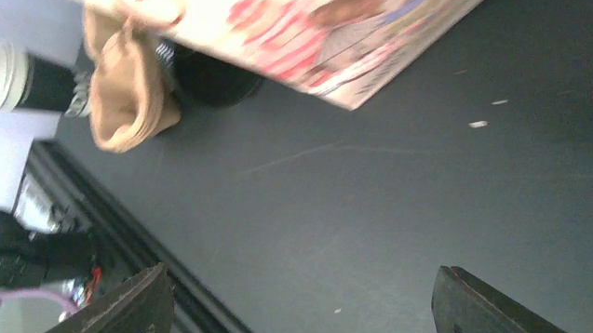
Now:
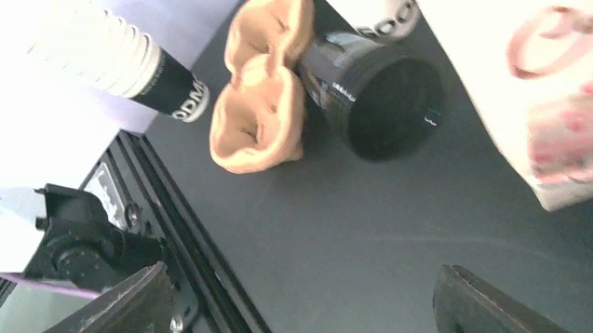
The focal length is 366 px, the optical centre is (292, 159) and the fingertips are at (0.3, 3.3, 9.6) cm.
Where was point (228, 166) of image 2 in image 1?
[114, 148]
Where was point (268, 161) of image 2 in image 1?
[140, 132]
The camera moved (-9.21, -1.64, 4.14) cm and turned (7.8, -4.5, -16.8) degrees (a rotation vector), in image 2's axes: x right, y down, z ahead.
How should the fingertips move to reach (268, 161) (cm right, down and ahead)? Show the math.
In image 1: (140, 132)
Lens distortion: small
With the camera's turn undone = (140, 132) rotated by (-7.8, 4.5, 16.8) degrees = (180, 144)
Parallax in x = 180 − 268 = -88 px
Pixels from centre = 180 − 292 = -112 px
Depth = (focal length × move right − pixels from centre × move ahead) ÷ parallax = (366 × (-9.21) − (-112) × 4.14) ÷ (-88) = (-3370.86 − (-463.68)) ÷ (-88) = -2907.18 ÷ (-88) = 33.0 cm
Right of the camera = (x − centre x) × depth ÷ focal length = (268 − 292) × 33.0 ÷ 366 = -2.2 cm
Down from the camera = (y − centre y) × depth ÷ focal length = (161 − 159) × 33.0 ÷ 366 = 0.2 cm
From the fingertips = (right, down, depth) − fingertips = (-2.2, 0.2, 33.0) − (0.3, 3.3, 9.6) = (-2.5, -3.1, 23.4) cm
Is that point where the fingertips would close? no
